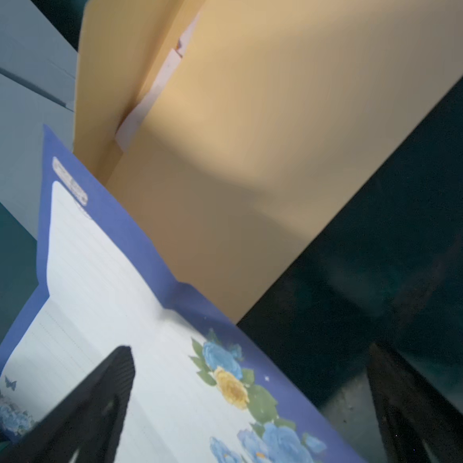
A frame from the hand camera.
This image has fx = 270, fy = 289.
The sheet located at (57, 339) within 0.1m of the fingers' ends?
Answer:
No.
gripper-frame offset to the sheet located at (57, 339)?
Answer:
0.131m left / 0.072m down / 0.067m forward.
